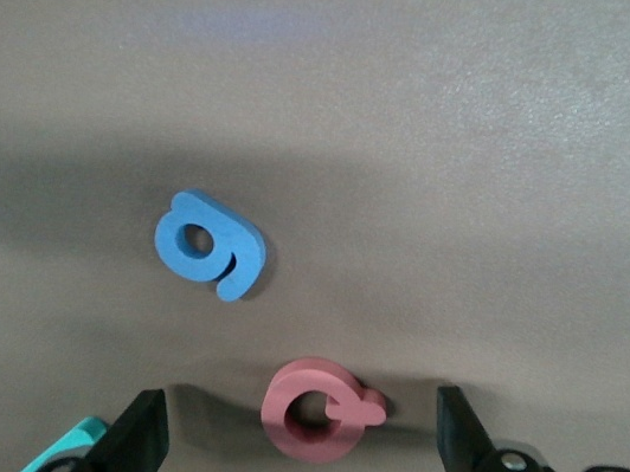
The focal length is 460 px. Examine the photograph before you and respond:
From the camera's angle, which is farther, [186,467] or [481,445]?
[186,467]

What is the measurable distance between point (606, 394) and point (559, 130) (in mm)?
86

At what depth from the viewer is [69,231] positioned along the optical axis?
0.484 feet

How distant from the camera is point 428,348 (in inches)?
5.70

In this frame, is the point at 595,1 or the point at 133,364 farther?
the point at 133,364

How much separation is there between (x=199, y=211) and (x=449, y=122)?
7.7cm

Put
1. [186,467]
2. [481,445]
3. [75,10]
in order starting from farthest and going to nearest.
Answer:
[186,467] > [75,10] > [481,445]

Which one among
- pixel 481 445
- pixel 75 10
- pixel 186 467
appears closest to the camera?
pixel 481 445

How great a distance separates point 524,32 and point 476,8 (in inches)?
0.59

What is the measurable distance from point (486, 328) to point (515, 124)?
6.3 cm

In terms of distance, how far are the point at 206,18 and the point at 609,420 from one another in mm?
176

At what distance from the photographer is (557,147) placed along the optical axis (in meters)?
0.130

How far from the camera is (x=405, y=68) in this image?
130mm

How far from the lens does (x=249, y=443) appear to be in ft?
0.512

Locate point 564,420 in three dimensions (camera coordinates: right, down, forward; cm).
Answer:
(8.1, 6.0, 14.5)

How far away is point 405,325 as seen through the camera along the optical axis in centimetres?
14.4

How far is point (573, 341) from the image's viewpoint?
0.140 metres

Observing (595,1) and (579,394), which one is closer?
(595,1)

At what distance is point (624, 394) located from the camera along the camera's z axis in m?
0.142

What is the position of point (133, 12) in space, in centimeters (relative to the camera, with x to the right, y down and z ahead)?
(-5.3, -6.5, 13.3)

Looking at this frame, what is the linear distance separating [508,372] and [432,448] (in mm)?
36

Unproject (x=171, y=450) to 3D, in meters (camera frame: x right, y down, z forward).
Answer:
(-0.049, 0.073, 0.159)

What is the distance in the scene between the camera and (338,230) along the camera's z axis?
140 millimetres
